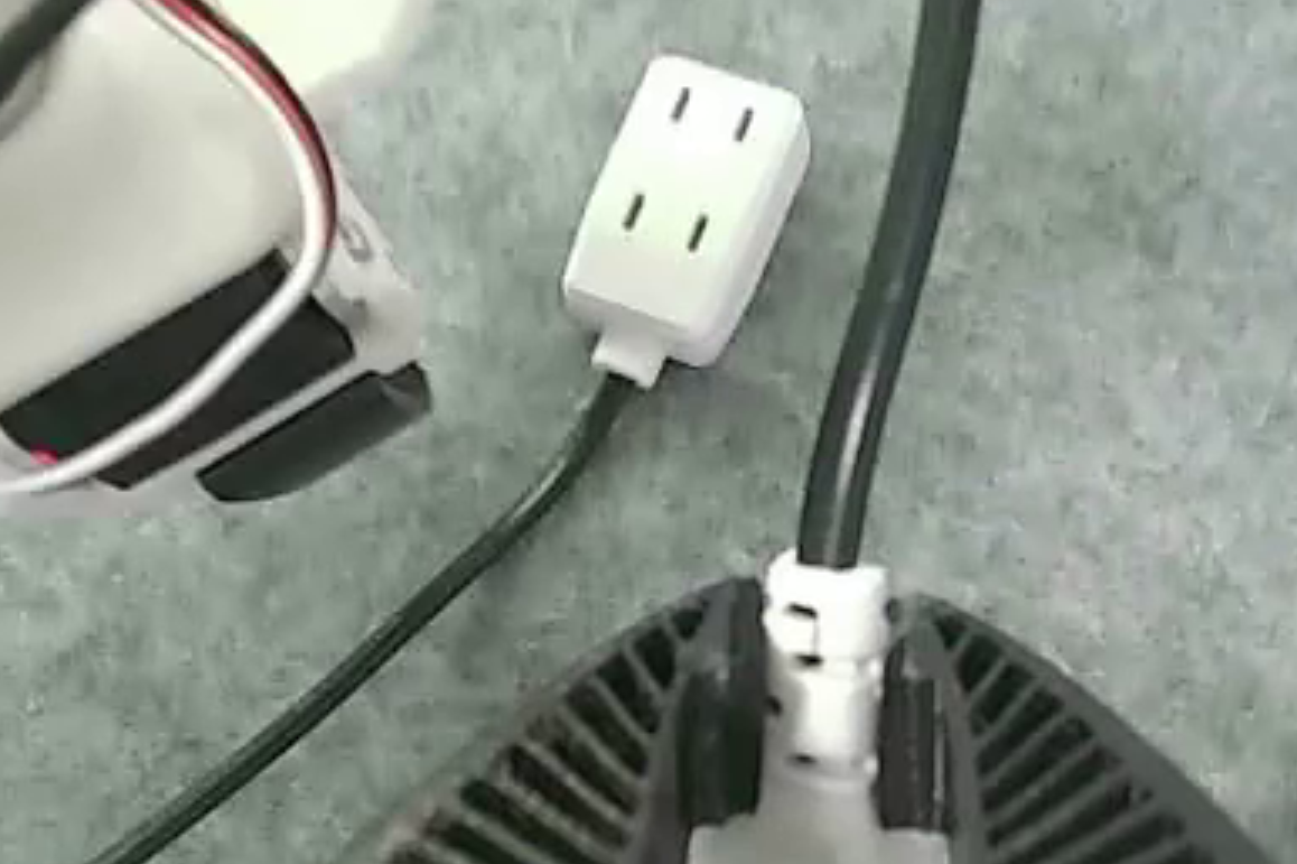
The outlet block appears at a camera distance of 273 mm.
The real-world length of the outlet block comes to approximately 60 mm.
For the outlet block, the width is 34 mm.
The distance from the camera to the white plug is 130 mm.
